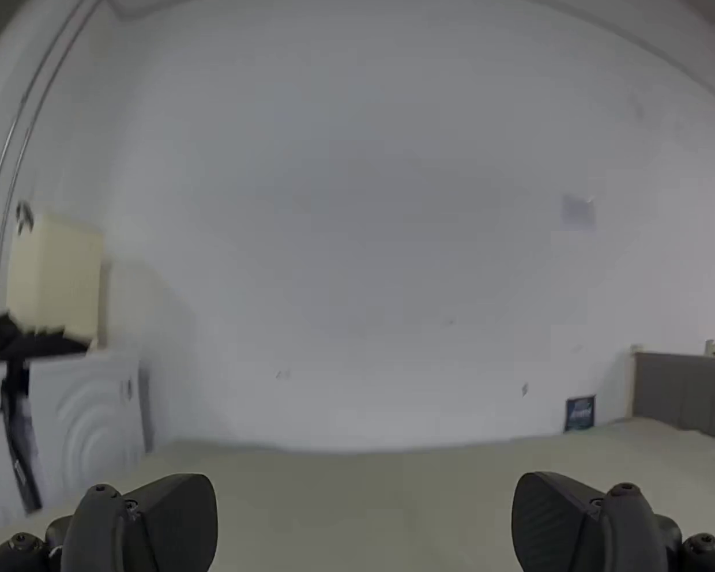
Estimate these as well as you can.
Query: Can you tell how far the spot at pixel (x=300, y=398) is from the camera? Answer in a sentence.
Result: The depth of the spot at pixel (x=300, y=398) is 1.2 meters.
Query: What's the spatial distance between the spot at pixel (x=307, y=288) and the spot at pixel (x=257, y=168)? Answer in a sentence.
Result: The actual distance between the spot at pixel (x=307, y=288) and the spot at pixel (x=257, y=168) is close to 0.6 meters.
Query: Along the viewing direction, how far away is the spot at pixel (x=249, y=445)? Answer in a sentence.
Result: In this image, the depth of the spot at pixel (x=249, y=445) is roughly 1.2 meters.
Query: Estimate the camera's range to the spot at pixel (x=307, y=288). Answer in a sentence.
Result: The spot at pixel (x=307, y=288) is at a depth of 1.3 meters.
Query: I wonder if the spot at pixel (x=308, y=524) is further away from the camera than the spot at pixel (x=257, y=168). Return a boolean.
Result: false
